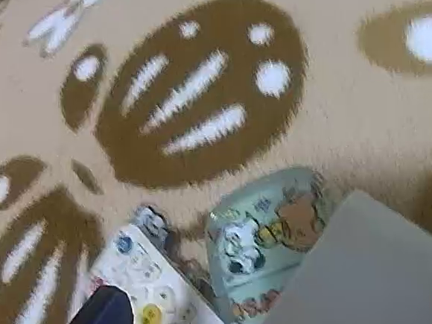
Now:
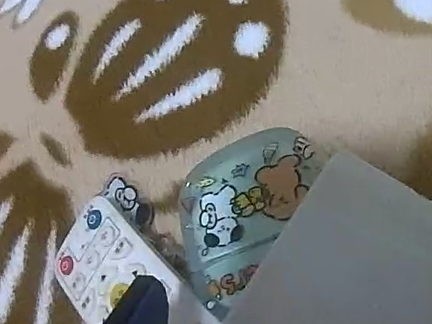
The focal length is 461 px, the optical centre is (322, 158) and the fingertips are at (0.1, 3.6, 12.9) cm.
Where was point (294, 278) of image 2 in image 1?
[309, 303]
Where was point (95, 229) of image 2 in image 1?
[126, 253]
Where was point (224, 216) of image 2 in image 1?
[248, 246]
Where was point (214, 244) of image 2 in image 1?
[238, 271]
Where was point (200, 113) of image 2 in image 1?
[225, 148]
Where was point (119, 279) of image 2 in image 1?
[149, 301]
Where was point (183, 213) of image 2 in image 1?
[209, 242]
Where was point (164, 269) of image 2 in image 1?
[191, 292]
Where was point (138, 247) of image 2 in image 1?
[167, 272]
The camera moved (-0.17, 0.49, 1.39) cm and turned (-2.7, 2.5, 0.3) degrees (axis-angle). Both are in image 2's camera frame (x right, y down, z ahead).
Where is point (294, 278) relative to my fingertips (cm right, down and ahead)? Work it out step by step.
Match in image 1: (309, 303)
Lens distortion: small
With the camera's turn undone = (309, 303) rotated by (2.7, -2.5, -0.3) degrees = (290, 280)
Disparity in x = 290 − 294 = -4 px, too small to triangulate
Depth ≈ 10.7 cm
Right of the camera = (x − centre x) × depth / focal length = (294 − 322) × 10.7 / 461 = -0.6 cm
Down from the camera = (y − centre y) × depth / focal length = (278 − 158) × 10.7 / 461 = 2.8 cm
Offset = (right, down, depth) − fingertips = (-0.6, 2.8, 10.7) − (0.1, 3.6, 12.9) = (-0.7, -0.8, -2.2) cm
Is that point where the fingertips would close? maybe
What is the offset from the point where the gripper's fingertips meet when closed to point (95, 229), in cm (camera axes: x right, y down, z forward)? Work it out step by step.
Match in image 1: (126, 253)
Lens distortion: too large to triangulate
Depth ≈ 16.2 cm
Right of the camera ≈ -8.8 cm
Down from the camera ≈ 2.7 cm
Offset = (right, down, depth) − fingertips = (-8.8, 2.7, 16.2) − (0.1, 3.6, 12.9) = (-8.9, -0.9, 3.3) cm
Is that point where the fingertips would close? no
